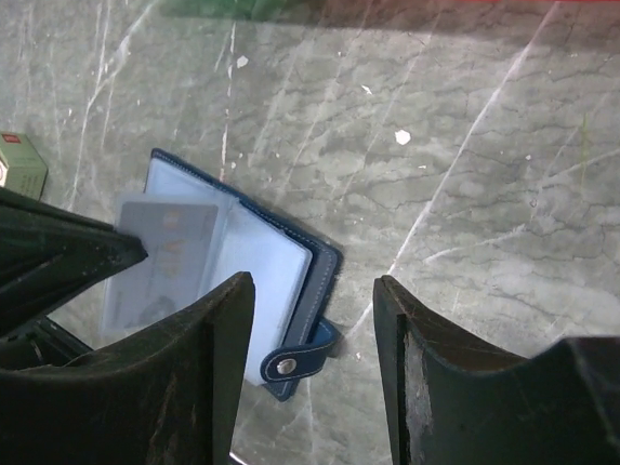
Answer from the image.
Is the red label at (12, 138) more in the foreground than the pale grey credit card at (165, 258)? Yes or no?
No.
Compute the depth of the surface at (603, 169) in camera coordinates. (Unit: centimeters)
Around 15.0 cm.
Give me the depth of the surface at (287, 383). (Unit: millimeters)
I'd estimate 251 mm.
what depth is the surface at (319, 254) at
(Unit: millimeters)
Estimated at 224 mm.
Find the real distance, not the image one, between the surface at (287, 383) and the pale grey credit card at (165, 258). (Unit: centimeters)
They're about 10.2 cm apart.
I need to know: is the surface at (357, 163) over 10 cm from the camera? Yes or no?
Yes.
